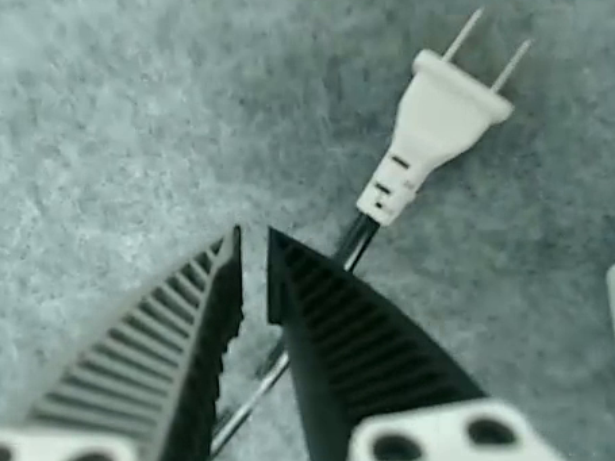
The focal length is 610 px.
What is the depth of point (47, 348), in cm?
16.0
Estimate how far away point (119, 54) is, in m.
0.156
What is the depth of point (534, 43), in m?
0.145
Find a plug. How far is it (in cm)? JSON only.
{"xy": [446, 111], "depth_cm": 13.5}
